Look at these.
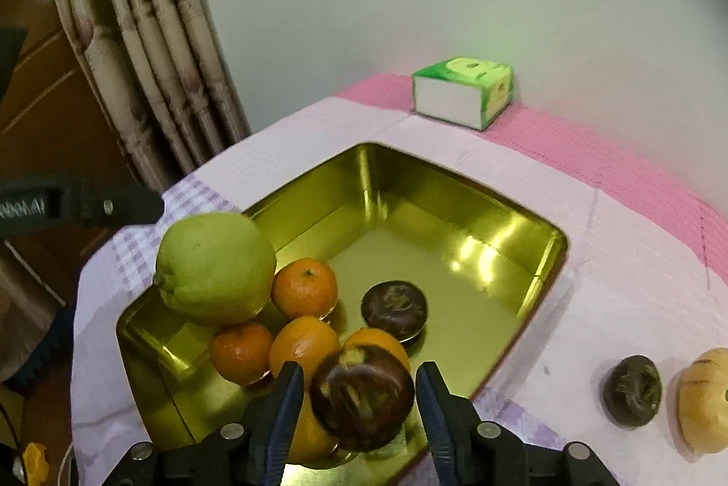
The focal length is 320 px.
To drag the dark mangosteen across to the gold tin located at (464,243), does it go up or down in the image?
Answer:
up
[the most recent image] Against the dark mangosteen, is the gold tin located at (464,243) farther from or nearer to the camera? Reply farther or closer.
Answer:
farther
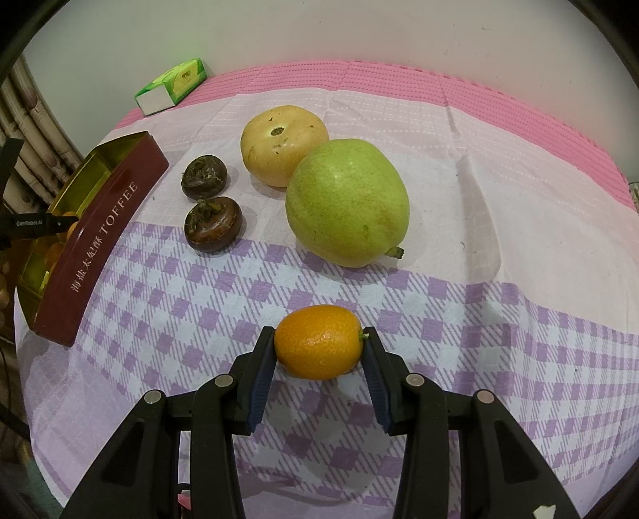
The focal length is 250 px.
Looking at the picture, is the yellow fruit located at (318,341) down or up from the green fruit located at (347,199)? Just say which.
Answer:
down
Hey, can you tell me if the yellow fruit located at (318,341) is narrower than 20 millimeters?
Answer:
nope
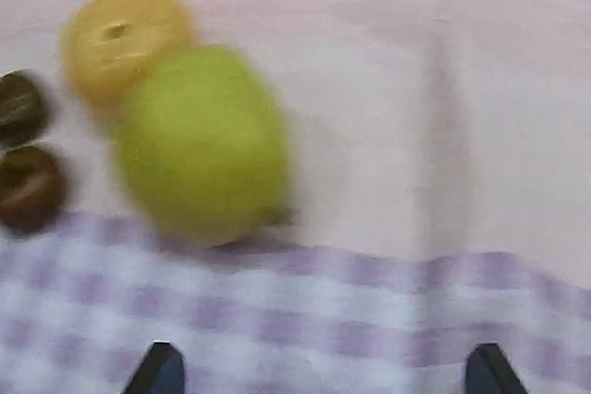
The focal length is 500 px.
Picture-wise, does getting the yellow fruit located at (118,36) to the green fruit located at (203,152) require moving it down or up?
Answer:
down
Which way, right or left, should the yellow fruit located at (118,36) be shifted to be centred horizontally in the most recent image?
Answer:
right
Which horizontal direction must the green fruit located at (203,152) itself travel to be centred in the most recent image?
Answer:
right
